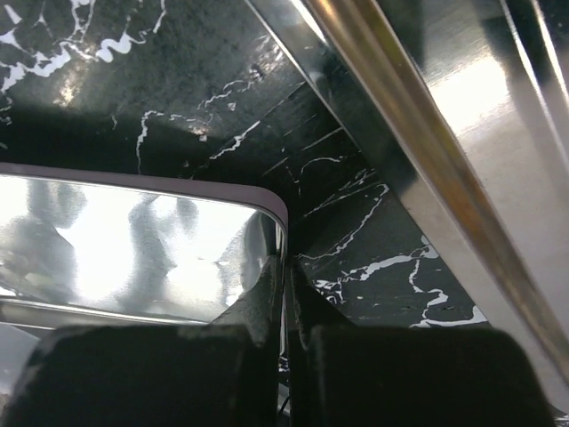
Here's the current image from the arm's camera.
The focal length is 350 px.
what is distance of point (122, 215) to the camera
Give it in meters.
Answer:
The camera is 0.139m from point (122, 215).
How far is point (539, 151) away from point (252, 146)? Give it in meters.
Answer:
Approximately 0.082m.
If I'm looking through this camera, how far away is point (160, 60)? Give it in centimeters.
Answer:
Maybe 9.8cm.
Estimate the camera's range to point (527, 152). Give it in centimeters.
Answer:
Around 9.4cm.
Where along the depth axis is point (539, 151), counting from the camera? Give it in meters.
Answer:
It's about 0.093m away.
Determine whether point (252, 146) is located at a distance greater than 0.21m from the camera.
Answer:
no
